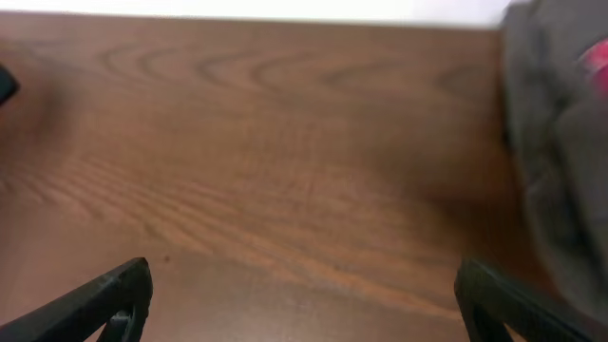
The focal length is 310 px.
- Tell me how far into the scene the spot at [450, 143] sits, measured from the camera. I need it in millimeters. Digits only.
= 328
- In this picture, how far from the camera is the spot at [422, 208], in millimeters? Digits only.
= 305
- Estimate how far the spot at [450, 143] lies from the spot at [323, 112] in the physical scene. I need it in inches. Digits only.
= 6
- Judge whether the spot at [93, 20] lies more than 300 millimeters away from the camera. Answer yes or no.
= Yes
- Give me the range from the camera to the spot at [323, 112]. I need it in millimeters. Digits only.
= 379
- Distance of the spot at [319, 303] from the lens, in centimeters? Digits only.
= 29
